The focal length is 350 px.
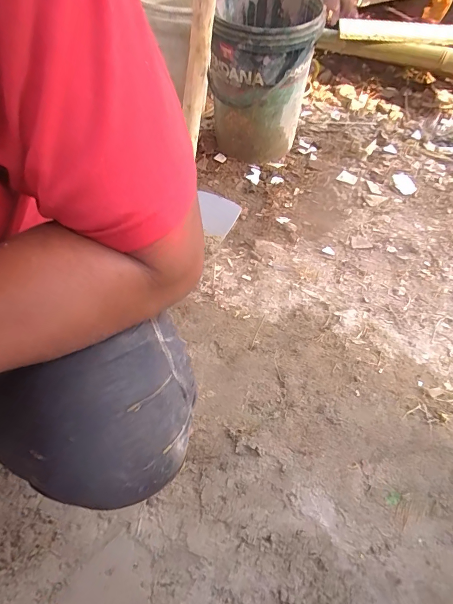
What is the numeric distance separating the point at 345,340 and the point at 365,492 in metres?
0.284

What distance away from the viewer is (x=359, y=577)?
0.485m

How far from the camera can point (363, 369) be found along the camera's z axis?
2.233 feet

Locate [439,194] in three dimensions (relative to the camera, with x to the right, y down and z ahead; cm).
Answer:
(65.8, -33.1, 108.0)

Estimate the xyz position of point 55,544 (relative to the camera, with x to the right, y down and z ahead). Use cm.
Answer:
(-24.4, 34.8, 50.5)

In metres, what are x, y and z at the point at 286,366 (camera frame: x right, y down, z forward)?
(0.119, 0.127, 0.688)

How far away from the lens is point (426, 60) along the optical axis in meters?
1.289

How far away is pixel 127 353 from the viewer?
0.255 metres

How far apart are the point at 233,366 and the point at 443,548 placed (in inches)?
16.80

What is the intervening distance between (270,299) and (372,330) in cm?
22.9

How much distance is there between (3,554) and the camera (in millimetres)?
499

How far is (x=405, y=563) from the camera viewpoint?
493mm

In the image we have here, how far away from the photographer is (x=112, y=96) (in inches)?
7.07

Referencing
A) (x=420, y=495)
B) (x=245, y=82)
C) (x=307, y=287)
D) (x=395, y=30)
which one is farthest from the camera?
(x=395, y=30)

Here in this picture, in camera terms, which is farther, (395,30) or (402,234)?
(395,30)

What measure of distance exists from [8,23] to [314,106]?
143.8 centimetres

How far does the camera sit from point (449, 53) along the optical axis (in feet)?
4.110

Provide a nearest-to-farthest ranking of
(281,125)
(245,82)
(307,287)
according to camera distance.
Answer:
(307,287), (245,82), (281,125)

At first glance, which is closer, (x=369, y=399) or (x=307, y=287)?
(x=369, y=399)

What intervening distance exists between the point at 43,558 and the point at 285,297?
2.062ft

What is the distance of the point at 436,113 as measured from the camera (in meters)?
1.295

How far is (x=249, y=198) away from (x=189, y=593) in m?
0.907

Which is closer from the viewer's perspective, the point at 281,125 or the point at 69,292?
the point at 69,292
